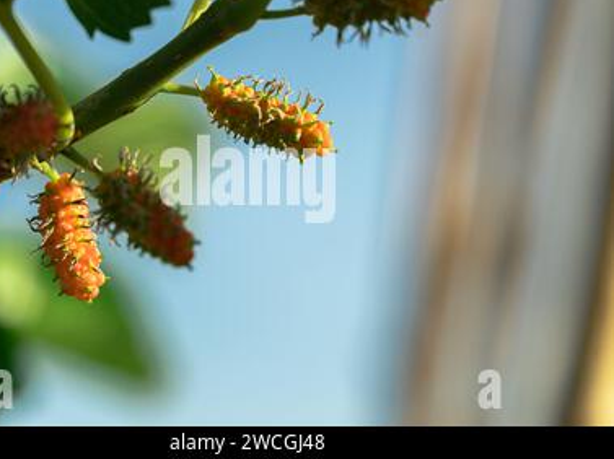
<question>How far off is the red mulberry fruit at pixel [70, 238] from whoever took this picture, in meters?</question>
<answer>0.296</answer>
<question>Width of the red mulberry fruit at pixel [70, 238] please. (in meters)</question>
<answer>0.009</answer>
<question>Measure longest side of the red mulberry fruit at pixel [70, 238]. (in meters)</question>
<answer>0.022</answer>
